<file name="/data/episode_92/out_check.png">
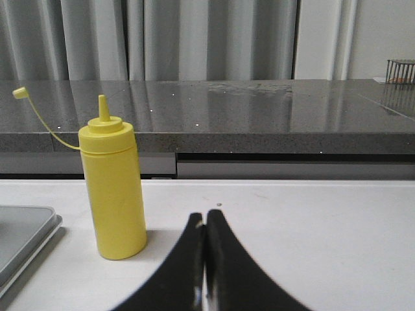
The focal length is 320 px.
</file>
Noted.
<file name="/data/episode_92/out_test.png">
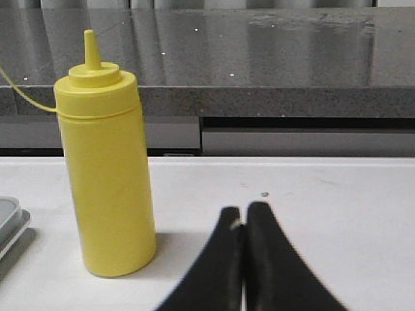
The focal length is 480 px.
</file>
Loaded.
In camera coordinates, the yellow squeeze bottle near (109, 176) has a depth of 36.4 centimetres.
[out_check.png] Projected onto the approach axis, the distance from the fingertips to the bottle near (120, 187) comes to 22.8 centimetres.
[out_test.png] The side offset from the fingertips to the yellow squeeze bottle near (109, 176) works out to 10.8 centimetres to the left.
